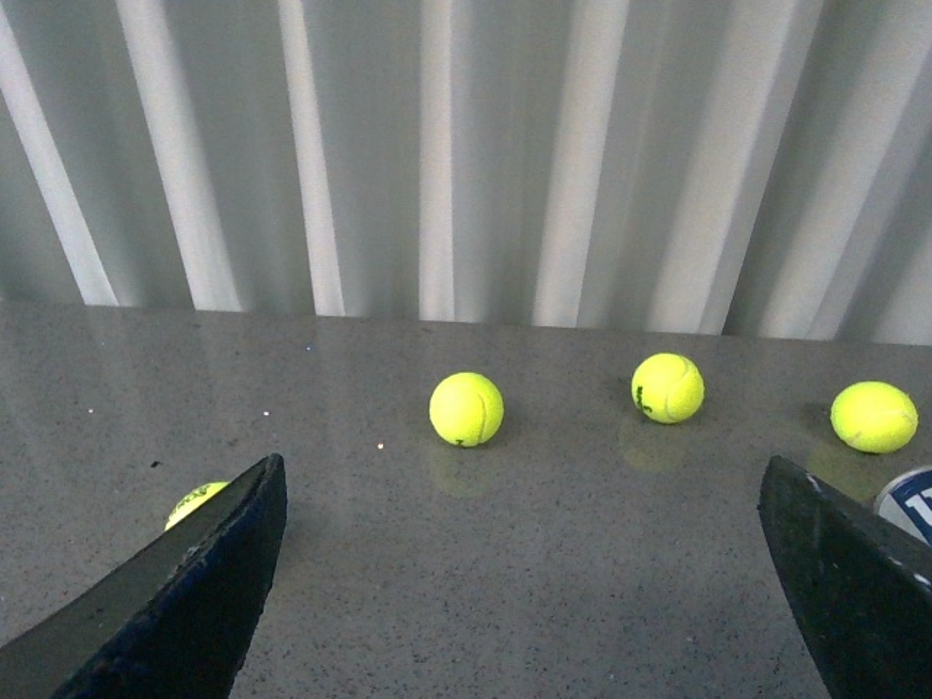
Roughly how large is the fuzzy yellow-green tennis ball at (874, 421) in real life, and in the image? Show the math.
Actual size ≈ 6.6 cm
Edges: (874, 382), (874, 452)
Size in pixels = 452 - 382 = 70 px
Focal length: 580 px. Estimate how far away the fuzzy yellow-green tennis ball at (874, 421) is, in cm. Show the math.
Distance from the camera = focal length · actual size / size in pixels = 580 · 6.6 / 70 = 54.7 cm
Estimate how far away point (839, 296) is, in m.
0.71
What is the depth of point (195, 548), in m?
0.07
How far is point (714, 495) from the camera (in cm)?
49.9
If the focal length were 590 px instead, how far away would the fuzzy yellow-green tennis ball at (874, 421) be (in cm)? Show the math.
Distance from the camera = focal length · actual size / size in pixels = 590 · 6.6 / 70 = 55.6 cm
